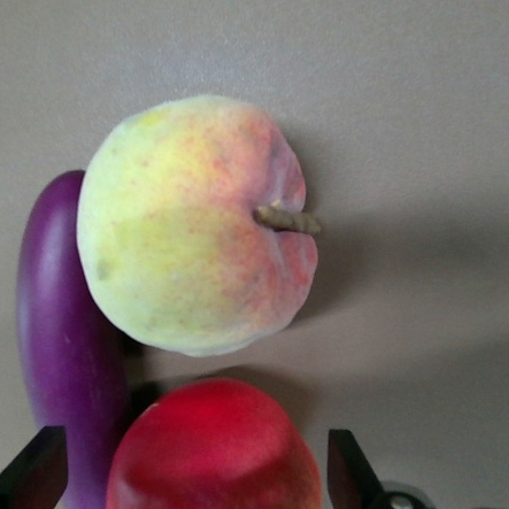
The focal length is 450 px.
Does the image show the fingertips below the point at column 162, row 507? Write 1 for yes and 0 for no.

0

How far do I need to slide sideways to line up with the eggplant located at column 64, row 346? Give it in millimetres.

50 left

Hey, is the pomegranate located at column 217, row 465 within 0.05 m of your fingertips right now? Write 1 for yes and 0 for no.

1

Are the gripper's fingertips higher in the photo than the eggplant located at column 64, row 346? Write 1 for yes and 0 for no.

0

